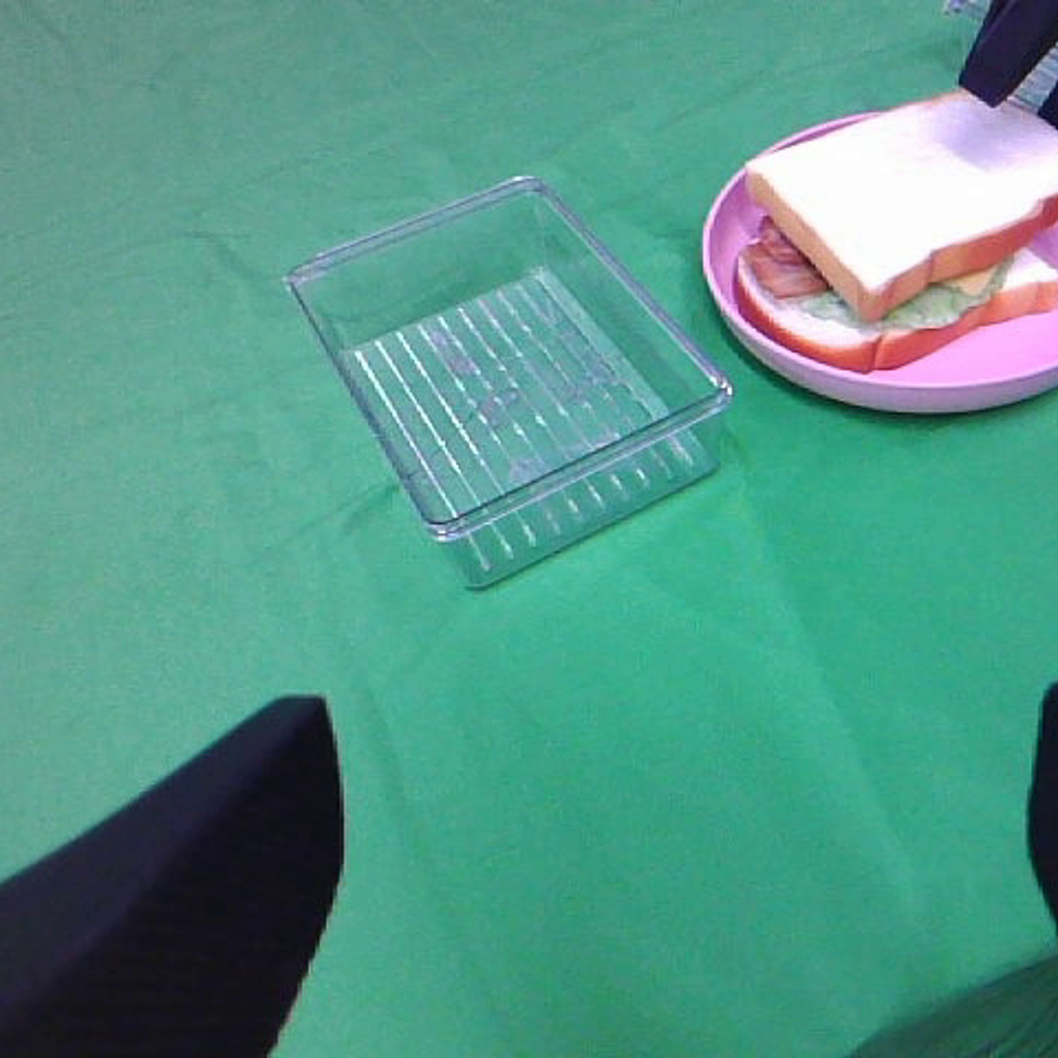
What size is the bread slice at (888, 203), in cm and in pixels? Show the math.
Actual span: about 13.7 cm
Opposite edges: (798, 246), (1050, 128)
Apparent span = sqrt((1050 - 798)^2 + (246 - 128)^2) = 278 px
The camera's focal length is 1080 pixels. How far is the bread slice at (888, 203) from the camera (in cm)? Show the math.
Depth = focal length * actual span / apparent span = 1080 * 13.7 / 278 = 53.2 cm
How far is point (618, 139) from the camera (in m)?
0.65
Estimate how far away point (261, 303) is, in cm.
57.0
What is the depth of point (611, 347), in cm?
52.4
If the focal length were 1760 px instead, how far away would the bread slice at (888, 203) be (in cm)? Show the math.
Depth = focal length * actual span / apparent span = 1760 * 13.7 / 278 = 86.7 cm
